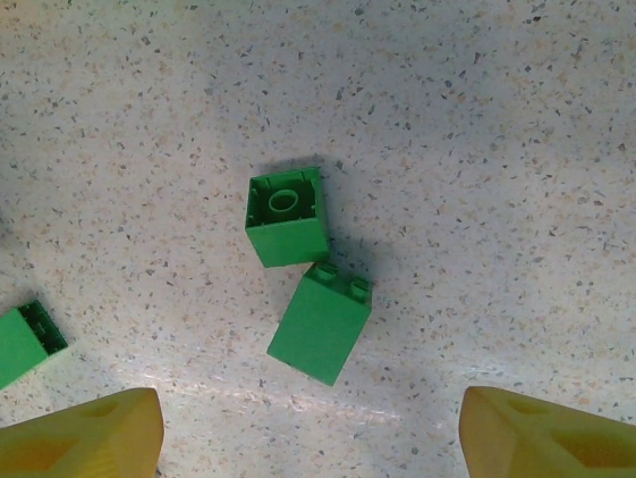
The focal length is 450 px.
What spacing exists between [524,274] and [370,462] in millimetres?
119

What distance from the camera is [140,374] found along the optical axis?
23.3 cm

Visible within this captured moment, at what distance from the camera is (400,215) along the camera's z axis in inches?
8.13

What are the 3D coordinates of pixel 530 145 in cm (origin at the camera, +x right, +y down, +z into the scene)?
(9.2, -4.1, 19.6)

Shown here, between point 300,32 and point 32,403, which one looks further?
point 32,403

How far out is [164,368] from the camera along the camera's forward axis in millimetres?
231

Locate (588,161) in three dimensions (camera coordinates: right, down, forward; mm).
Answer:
(117, -33, 194)

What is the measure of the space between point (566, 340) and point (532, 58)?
0.125 metres

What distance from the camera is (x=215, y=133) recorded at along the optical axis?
0.699 ft

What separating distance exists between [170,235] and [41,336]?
94mm

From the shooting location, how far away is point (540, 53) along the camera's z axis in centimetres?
19.1

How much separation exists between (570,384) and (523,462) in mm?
164

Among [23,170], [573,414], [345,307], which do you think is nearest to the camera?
[573,414]

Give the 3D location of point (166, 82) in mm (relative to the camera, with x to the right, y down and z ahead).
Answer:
(-74, -76, 213)

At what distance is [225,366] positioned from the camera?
0.742ft

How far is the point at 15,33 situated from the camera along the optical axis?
220mm

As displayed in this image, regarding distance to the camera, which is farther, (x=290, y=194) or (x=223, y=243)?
(x=223, y=243)

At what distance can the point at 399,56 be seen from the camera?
0.199 meters

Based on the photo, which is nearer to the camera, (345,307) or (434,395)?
(345,307)

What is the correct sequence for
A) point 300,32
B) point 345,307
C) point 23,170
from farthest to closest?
1. point 23,170
2. point 300,32
3. point 345,307

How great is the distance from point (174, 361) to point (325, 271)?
0.103m

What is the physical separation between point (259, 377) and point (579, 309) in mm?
154

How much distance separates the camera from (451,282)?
20.7cm
